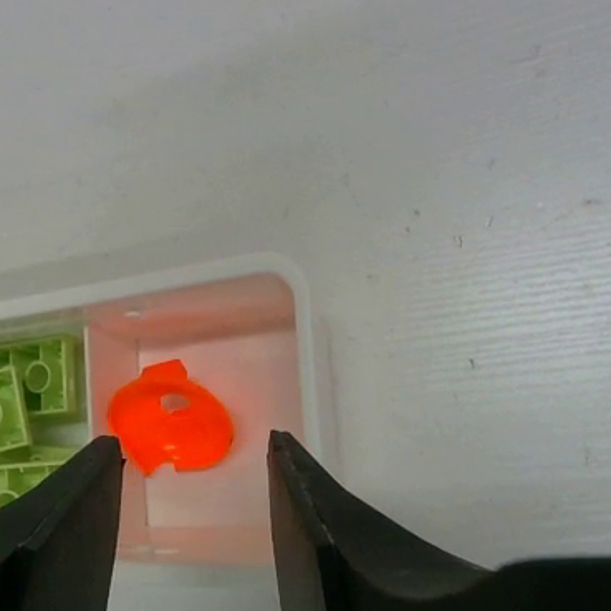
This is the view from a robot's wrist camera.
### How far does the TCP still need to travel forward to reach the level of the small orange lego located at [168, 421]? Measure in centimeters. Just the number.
6.3

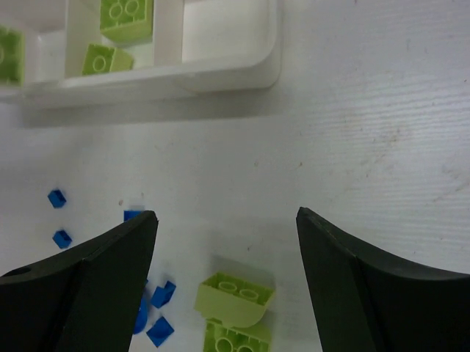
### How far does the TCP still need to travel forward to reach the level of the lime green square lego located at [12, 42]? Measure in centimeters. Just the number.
8.5

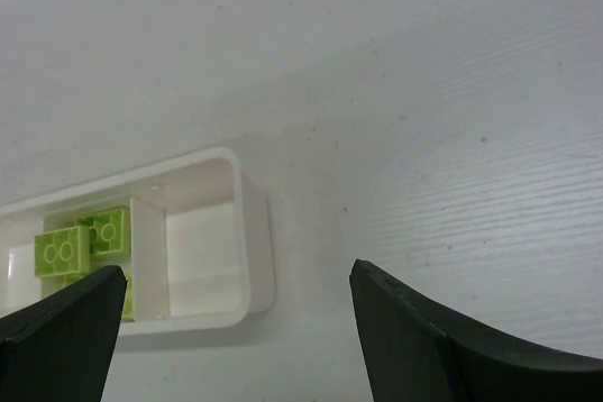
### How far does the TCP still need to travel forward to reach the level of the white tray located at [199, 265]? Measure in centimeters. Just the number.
9.0

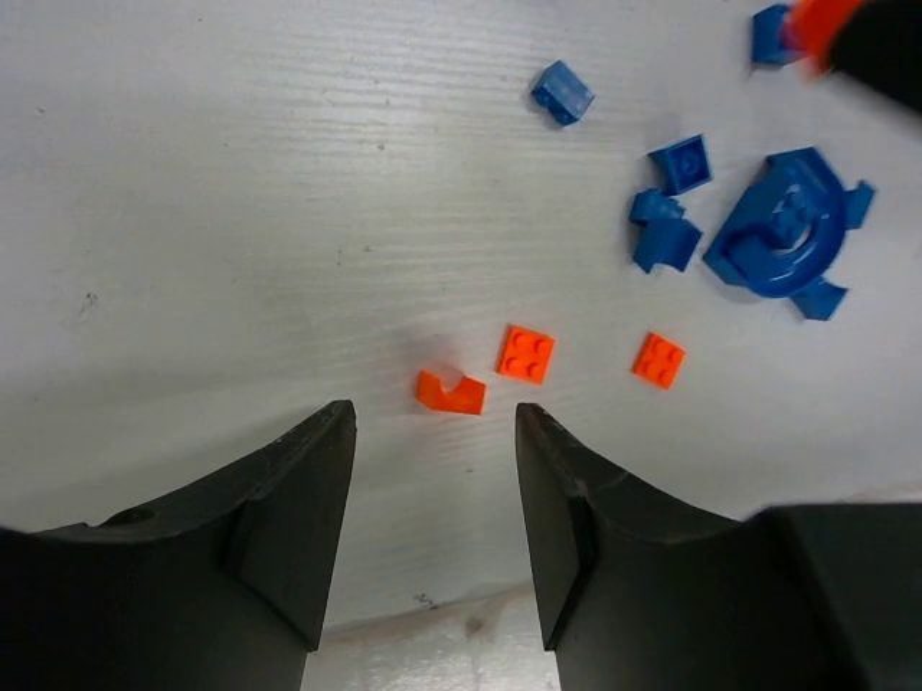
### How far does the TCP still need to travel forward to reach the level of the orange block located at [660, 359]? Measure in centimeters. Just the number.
4.3

